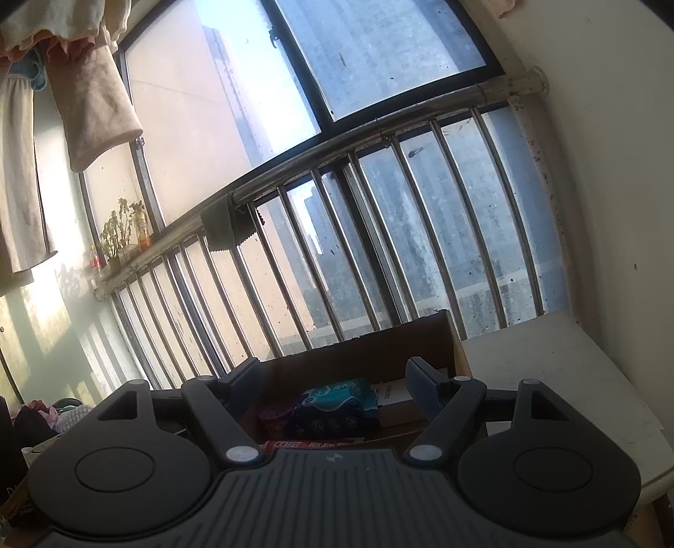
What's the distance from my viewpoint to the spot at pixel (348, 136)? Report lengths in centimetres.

74.6

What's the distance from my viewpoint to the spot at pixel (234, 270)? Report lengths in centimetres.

99.1

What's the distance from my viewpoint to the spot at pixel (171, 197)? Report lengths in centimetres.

112.4

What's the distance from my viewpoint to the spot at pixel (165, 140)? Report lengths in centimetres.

106.3

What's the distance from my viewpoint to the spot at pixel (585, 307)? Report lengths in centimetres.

67.4

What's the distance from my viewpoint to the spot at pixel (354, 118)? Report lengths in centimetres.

79.9

